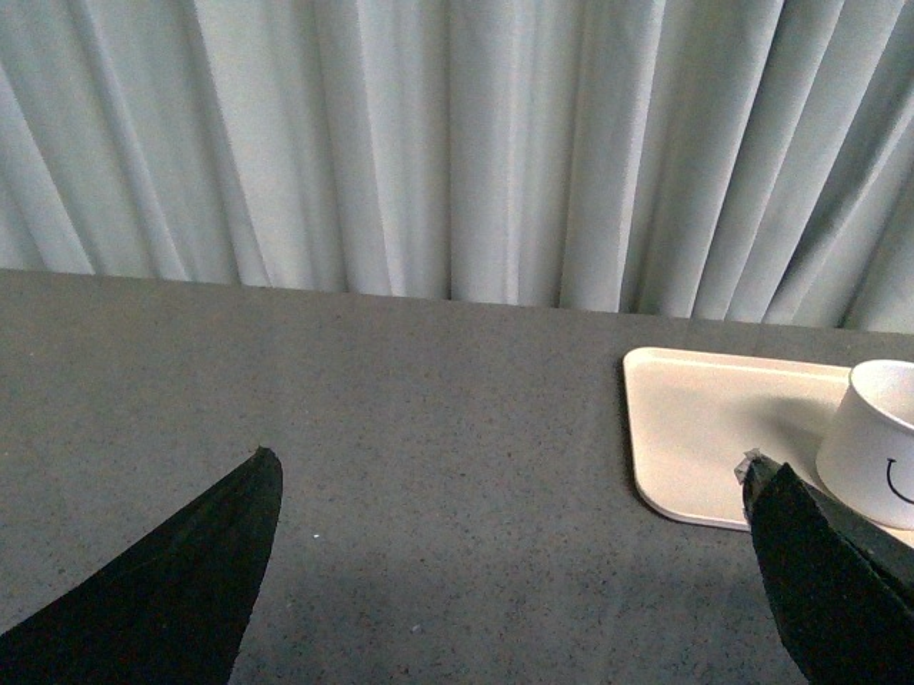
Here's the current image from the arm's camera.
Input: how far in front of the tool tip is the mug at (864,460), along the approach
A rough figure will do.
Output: 20 cm
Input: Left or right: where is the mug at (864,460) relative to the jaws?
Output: right
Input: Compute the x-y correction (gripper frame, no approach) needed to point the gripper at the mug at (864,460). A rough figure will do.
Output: right by 25 cm, down by 17 cm
